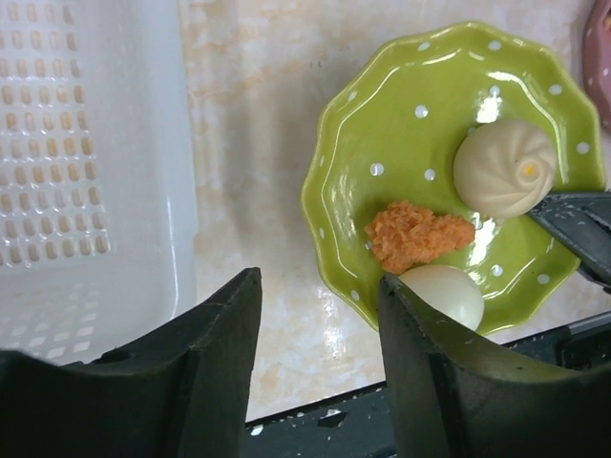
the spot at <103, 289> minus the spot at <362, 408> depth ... -2.7 inches.
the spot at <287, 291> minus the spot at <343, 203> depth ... 2.8 inches.
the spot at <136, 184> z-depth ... 10.9 inches.
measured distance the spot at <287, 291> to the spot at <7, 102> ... 8.5 inches.
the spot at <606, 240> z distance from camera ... 9.8 inches.
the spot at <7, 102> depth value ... 9.7 inches.
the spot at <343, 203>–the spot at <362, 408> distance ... 7.7 inches.
